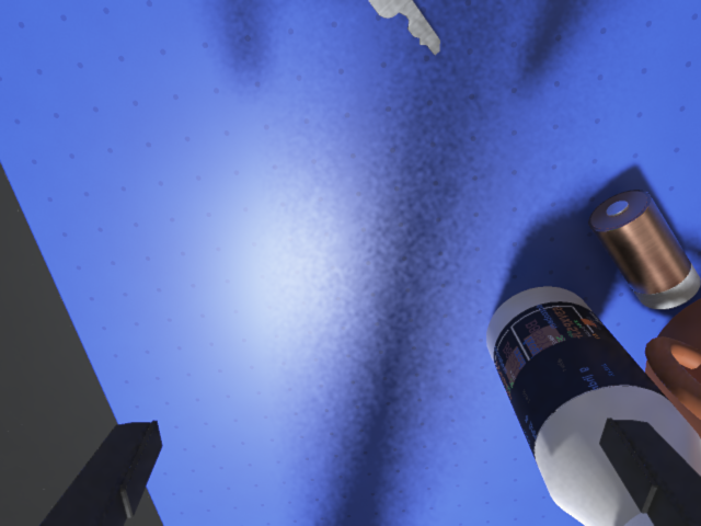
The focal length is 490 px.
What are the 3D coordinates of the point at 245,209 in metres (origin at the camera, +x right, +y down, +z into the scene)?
(-0.048, -0.024, 0.226)

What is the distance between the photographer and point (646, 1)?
189 millimetres

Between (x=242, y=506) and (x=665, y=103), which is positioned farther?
(x=242, y=506)

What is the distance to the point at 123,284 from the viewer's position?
242 millimetres

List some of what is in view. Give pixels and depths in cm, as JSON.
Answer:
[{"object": "key", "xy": [413, 18], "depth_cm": 18.9}, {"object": "battery", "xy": [644, 249], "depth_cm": 20.5}, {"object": "bottle", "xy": [575, 400], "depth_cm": 17.5}]

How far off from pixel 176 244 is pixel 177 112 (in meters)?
0.061

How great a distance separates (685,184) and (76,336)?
108.0cm

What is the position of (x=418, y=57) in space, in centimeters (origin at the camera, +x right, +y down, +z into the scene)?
(2.8, -8.3, 19.8)

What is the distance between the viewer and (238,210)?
0.226 m

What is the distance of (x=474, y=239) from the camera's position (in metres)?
0.231

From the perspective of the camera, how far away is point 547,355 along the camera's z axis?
0.200m

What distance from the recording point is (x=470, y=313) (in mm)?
249

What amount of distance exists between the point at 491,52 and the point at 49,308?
1.037 meters

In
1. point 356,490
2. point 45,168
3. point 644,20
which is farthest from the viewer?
point 356,490

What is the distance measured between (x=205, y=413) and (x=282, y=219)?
0.126 meters

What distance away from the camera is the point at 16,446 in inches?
44.79

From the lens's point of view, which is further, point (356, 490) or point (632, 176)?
point (356, 490)

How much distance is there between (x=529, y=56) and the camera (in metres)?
0.198
